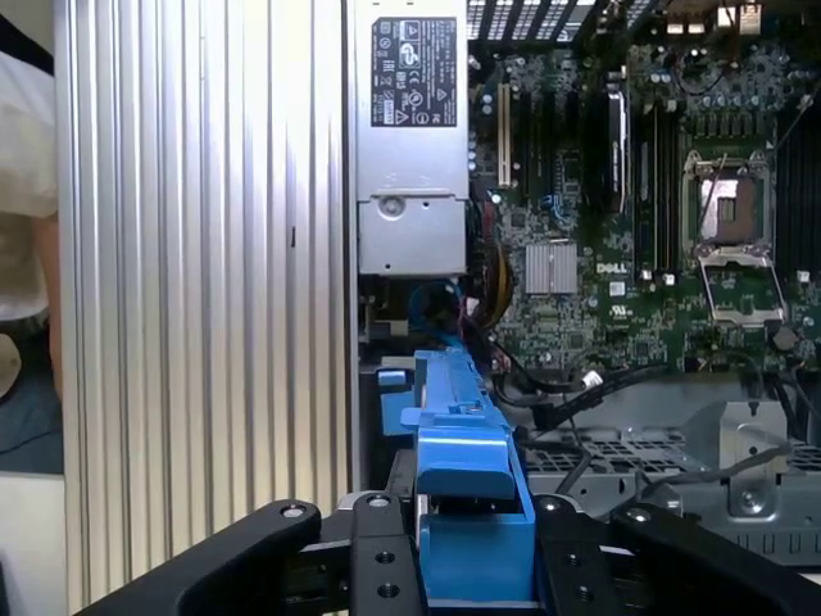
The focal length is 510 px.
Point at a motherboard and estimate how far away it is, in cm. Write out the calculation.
Location: (676, 266)
Edges: (644, 44), (644, 363)
Apparent size = 363 - 44 = 319 px
True size ≈ 27.2 cm
Distance from the camera = focal length * true size / apparent size = 510 * 27.2 / 319 = 43.5 cm
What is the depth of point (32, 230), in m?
0.61
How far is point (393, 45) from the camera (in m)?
0.29
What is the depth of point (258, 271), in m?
0.46
